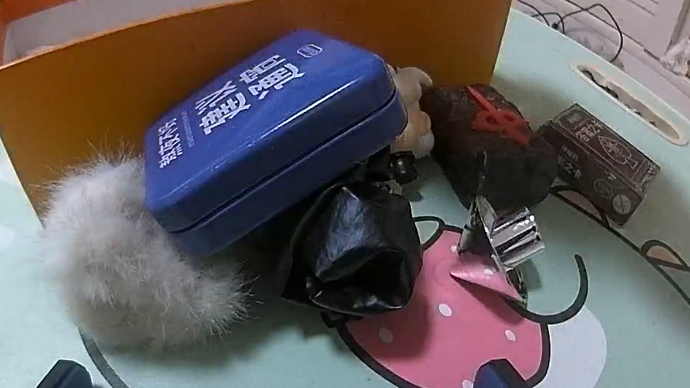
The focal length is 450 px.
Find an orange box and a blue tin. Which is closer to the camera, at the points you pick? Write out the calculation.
Orange box: pixel (226, 29), depth ≈ 12.6 cm
Blue tin: pixel (276, 146), depth ≈ 9.4 cm
Compare the depths: 9.4 < 12.6
Answer: blue tin
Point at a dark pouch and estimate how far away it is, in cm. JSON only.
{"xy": [492, 146], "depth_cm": 13.9}
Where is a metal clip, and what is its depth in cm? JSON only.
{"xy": [507, 239], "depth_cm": 12.0}
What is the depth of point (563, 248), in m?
0.141
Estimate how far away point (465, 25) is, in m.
0.168
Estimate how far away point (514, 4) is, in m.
0.832
